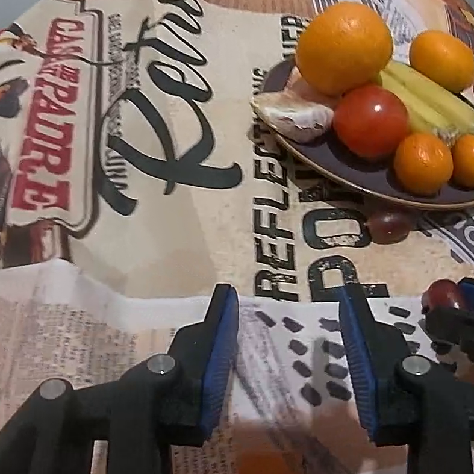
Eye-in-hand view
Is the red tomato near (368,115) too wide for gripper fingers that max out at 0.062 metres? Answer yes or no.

no

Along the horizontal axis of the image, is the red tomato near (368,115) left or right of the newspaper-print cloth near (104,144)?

right

